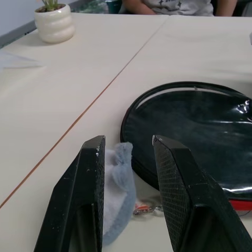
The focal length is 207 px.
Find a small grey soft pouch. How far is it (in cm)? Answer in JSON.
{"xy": [117, 189], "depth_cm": 19.4}
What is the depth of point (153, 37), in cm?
50.6
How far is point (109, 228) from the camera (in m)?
0.174
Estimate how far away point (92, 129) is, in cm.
28.2
